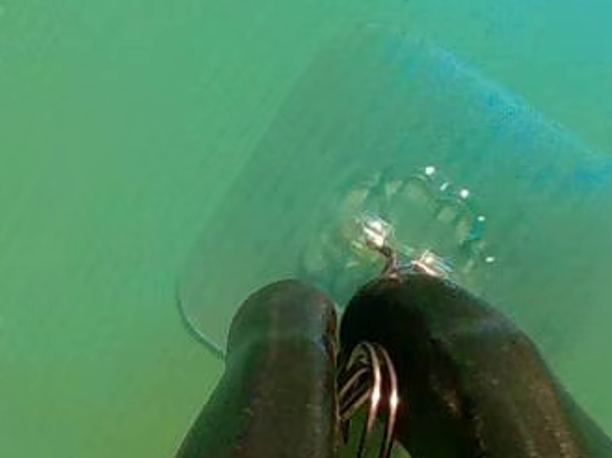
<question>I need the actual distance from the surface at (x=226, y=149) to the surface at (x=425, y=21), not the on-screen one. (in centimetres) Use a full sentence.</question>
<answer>A string stretched from the surface at (x=226, y=149) to the surface at (x=425, y=21) would measure 3.6 cm.</answer>
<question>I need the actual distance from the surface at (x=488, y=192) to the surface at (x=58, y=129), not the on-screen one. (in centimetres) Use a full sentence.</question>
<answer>A string stretched from the surface at (x=488, y=192) to the surface at (x=58, y=129) would measure 7.1 cm.</answer>
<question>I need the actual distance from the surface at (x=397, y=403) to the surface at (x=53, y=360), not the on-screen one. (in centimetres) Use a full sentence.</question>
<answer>A string stretched from the surface at (x=397, y=403) to the surface at (x=53, y=360) would measure 6.5 cm.</answer>
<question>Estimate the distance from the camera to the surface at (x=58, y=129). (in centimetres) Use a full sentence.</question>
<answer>Along the camera's viewing axis, the surface at (x=58, y=129) is 12.6 cm out.</answer>
